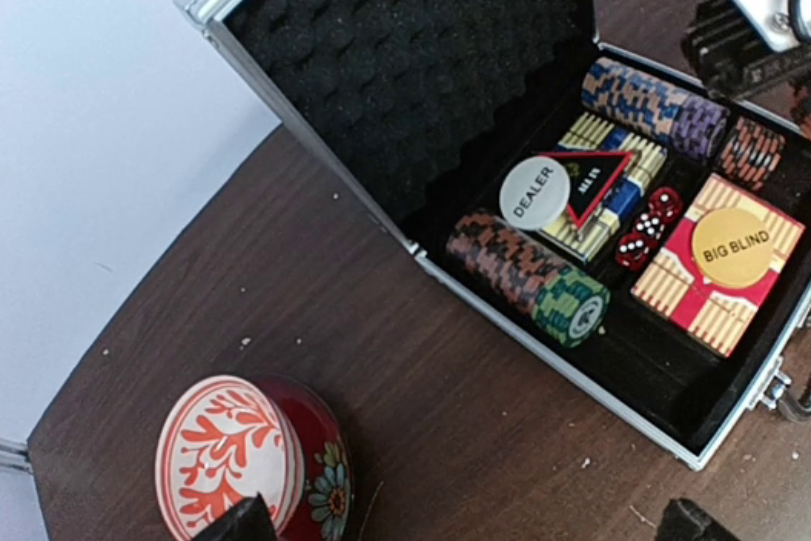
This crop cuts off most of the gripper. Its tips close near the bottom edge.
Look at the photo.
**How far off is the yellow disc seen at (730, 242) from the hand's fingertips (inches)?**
9.0 inches

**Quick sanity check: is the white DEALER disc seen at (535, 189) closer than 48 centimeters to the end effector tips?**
yep

